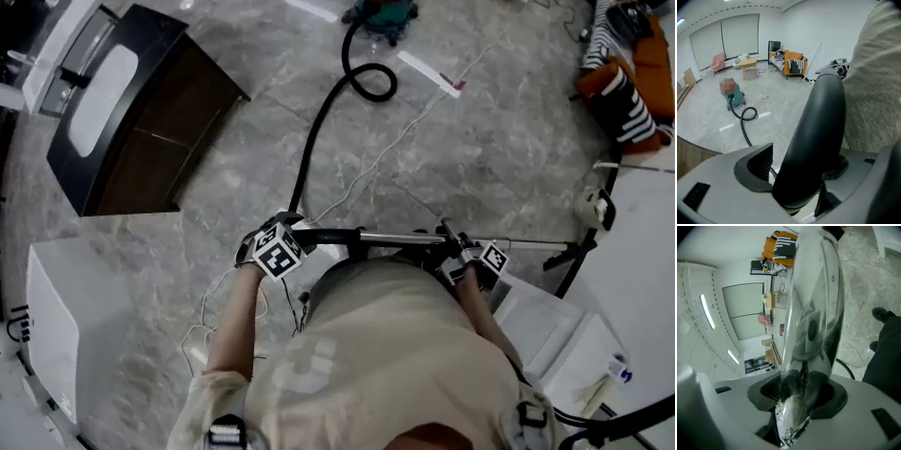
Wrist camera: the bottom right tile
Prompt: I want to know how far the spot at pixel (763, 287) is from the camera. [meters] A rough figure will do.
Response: approx. 2.97 meters

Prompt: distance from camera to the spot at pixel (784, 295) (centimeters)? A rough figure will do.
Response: approx. 185 centimeters

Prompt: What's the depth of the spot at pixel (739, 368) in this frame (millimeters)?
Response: approx. 3622 millimeters

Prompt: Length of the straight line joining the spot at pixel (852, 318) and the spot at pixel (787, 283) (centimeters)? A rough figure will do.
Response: approx. 185 centimeters

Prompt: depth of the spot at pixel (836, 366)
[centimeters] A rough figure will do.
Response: approx. 77 centimeters

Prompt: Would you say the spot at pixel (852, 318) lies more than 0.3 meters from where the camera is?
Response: yep

